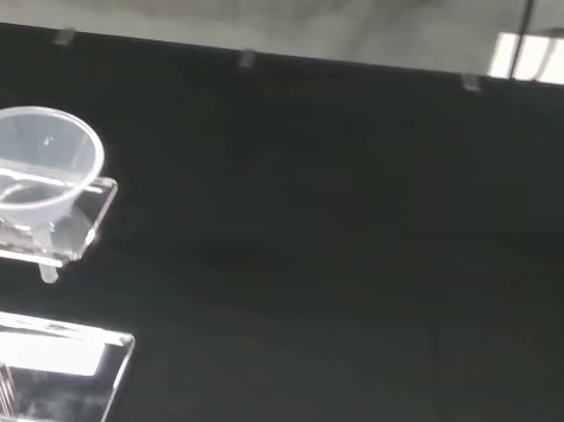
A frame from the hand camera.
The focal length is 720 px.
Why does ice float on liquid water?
Ice is less dense than liquid water because water expands when it freezes.
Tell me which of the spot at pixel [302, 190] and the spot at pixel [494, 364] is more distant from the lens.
spot at pixel [302, 190]
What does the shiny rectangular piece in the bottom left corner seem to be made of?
Clear plastic, perhaps acrylic
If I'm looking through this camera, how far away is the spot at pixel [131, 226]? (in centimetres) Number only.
70.6
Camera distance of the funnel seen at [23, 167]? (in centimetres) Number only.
46.0
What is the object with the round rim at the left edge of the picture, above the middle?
It is a translucent funnel.
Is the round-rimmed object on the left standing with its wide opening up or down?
It is upright, with its wide opening facing up.
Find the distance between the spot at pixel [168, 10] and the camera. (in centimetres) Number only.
118.1
